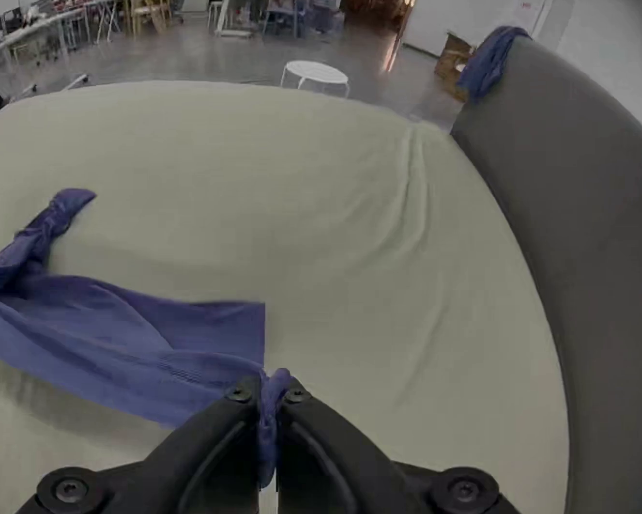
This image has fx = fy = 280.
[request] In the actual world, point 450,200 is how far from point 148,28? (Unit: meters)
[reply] approx. 5.045m
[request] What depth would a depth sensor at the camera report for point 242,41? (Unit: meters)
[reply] approx. 2.782m
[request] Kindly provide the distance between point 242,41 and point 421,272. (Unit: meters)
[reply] approx. 3.809m
